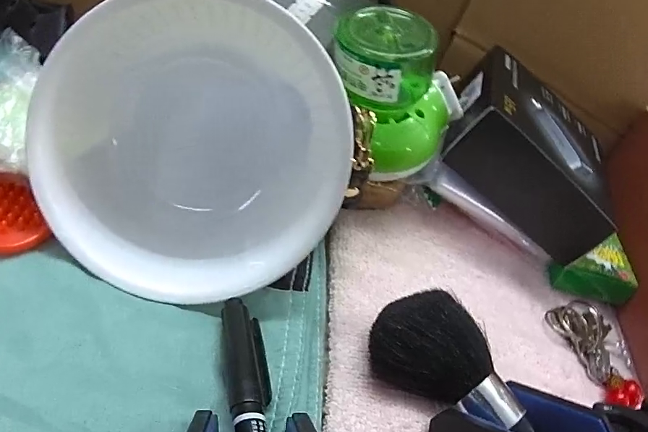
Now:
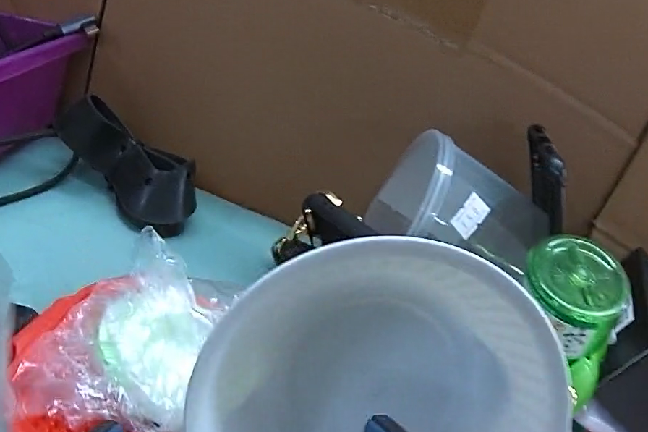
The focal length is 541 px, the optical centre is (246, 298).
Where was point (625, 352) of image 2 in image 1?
[469, 118]
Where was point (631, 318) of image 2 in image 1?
[478, 93]
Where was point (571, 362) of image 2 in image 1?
[401, 118]
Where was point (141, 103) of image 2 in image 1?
out of view
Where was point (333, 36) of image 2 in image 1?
out of view
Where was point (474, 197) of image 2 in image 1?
out of view
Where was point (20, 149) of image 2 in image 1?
out of view
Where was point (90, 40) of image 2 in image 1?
out of view
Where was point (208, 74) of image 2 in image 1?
out of view
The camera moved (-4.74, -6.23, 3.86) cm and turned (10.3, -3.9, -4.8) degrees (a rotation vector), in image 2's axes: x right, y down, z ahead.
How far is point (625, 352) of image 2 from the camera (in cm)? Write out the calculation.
Same point in image 1: (469, 118)
Lens distortion: too large to triangulate
Depth ~ 21.6 cm
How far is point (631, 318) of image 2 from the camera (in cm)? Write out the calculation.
Same point in image 1: (478, 93)
Lens distortion: too large to triangulate
Depth ~ 22.7 cm
